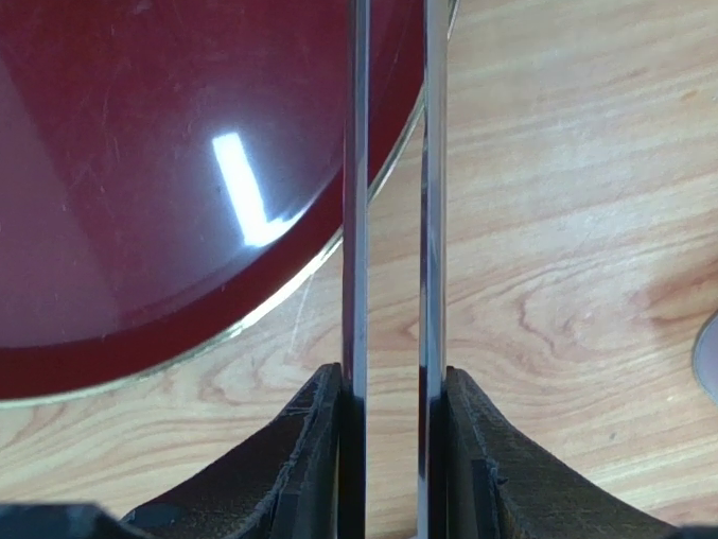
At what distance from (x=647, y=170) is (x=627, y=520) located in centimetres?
17.6

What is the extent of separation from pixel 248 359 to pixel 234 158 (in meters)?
0.071

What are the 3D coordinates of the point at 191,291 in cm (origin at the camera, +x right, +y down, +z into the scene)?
(-5.5, 0.7, 23.0)

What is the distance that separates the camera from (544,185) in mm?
224

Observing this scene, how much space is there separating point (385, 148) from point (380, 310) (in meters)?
0.064

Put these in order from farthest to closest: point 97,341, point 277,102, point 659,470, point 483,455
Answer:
point 659,470 > point 97,341 > point 277,102 > point 483,455

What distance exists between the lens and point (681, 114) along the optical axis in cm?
21.7

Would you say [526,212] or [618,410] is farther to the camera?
[618,410]

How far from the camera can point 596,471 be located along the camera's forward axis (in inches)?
10.16

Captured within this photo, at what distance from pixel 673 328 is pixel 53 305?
0.704 feet

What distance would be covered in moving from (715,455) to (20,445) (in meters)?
0.262

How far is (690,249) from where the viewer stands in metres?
0.230

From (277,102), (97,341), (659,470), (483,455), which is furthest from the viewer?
(659,470)

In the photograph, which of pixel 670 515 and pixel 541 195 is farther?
pixel 670 515

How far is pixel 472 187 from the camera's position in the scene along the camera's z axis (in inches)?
8.85

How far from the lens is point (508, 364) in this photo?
244 millimetres

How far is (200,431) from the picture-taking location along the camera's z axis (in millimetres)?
253

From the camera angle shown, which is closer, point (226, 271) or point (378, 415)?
point (226, 271)

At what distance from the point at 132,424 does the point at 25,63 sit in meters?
0.126

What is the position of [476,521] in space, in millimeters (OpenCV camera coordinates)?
(15, 31, 84)

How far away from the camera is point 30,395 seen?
0.220 meters

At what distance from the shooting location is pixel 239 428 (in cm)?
25.3

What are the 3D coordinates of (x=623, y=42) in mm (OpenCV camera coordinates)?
(82, -70, 210)
